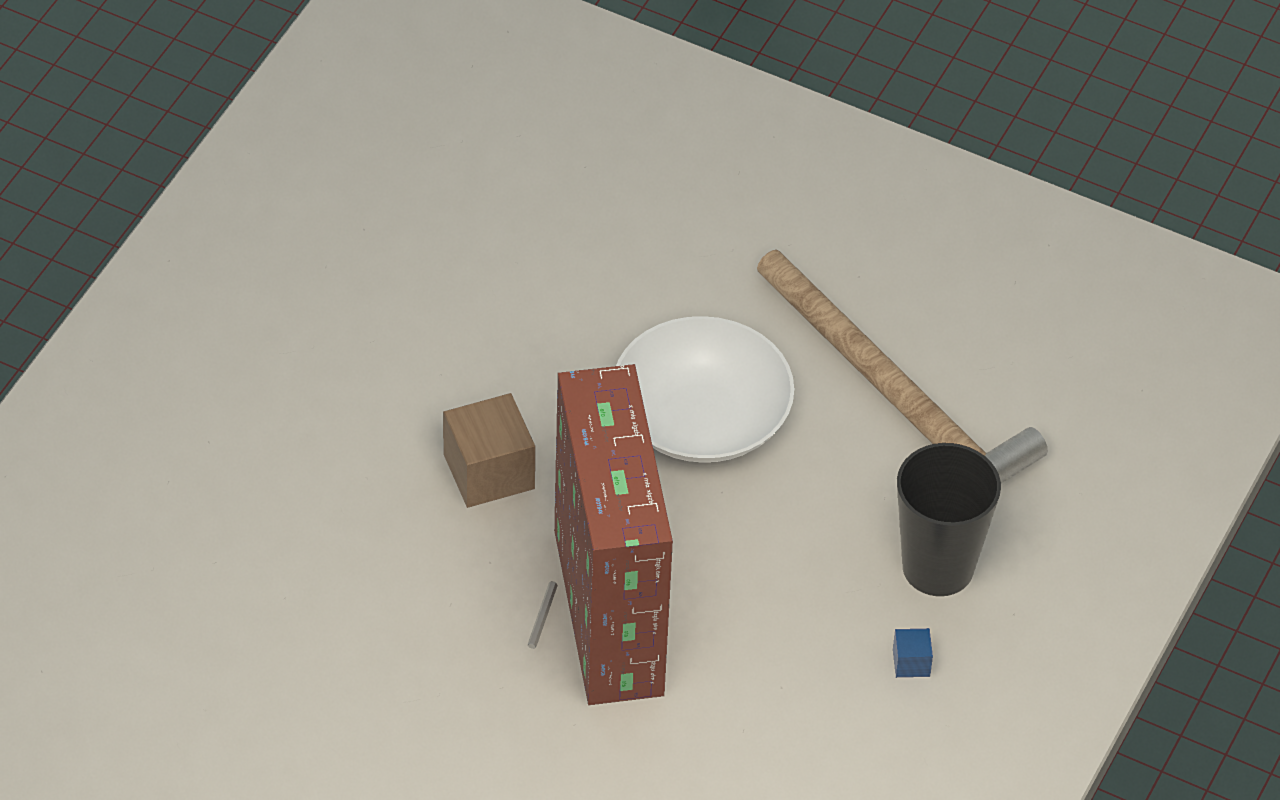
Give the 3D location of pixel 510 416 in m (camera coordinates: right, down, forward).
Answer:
(-0.103, 0.013, 3.748)

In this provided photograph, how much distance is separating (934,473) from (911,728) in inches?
8.06

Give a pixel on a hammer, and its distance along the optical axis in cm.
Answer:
[889,372], 382.8 cm

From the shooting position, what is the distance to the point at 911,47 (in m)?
5.212

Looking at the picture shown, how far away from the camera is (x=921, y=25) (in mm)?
5233

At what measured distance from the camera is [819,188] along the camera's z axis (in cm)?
398.4

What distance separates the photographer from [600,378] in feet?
11.779

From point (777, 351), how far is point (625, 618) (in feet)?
1.155

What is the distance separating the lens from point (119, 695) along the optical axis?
3.640 meters

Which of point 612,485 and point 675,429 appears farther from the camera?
point 675,429

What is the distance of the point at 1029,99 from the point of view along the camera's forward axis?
16.956 feet

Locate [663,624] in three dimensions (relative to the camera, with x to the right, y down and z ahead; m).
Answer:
(0.018, 0.170, 3.578)

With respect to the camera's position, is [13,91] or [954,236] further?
[13,91]

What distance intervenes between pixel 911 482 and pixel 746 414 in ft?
0.633

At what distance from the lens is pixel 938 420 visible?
379.9 cm

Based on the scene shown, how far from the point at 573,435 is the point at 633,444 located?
0.046 metres

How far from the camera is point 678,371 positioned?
3.847 metres

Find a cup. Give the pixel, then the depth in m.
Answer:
(944,515), 3.731 m

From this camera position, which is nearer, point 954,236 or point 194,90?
point 954,236
